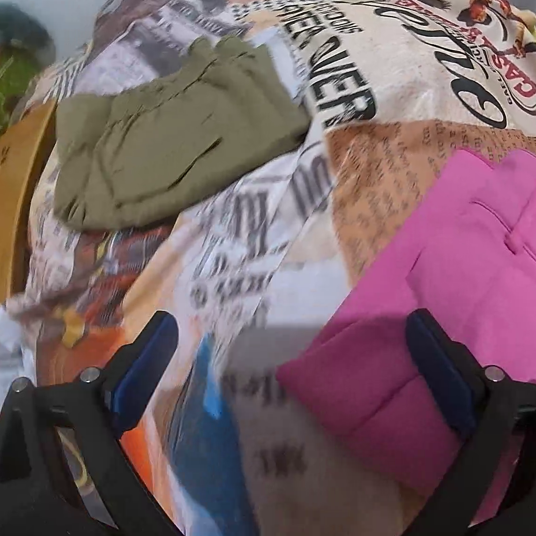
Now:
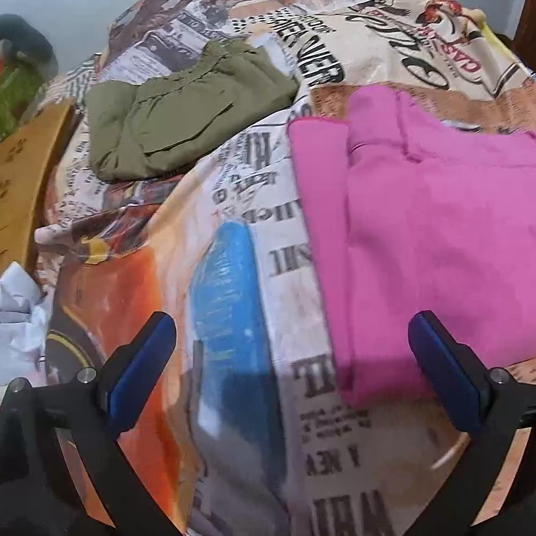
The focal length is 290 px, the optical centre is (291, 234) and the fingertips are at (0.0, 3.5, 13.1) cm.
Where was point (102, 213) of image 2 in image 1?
[70, 285]
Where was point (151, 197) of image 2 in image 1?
[128, 258]
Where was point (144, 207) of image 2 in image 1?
[118, 278]
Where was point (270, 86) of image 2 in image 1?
[271, 114]
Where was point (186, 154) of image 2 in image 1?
[163, 208]
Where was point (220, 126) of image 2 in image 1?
[205, 172]
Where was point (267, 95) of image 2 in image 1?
[267, 128]
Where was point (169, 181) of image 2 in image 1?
[149, 235]
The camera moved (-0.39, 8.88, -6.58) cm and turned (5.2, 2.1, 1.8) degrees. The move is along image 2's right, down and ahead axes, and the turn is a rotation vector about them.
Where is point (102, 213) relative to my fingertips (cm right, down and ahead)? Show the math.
In image 1: (70, 285)
Lens distortion: too large to triangulate
Depth ≈ 25.5 cm
Right of the camera ≈ -19.9 cm
Down from the camera ≈ -2.2 cm
Offset = (right, down, depth) − fingertips = (-19.9, -2.2, 25.5) − (0.0, 3.5, 13.1) = (-19.9, -5.7, 12.4) cm
Between the fingers? no
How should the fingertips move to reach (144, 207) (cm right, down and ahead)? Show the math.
In image 1: (118, 278)
Lens distortion: too large to triangulate
Depth ≈ 27.1 cm
Right of the camera ≈ -15.2 cm
Down from the camera ≈ -2.8 cm
Offset = (right, down, depth) − fingertips = (-15.2, -2.8, 27.1) − (0.0, 3.5, 13.1) = (-15.2, -6.3, 14.0) cm
Between the fingers? no
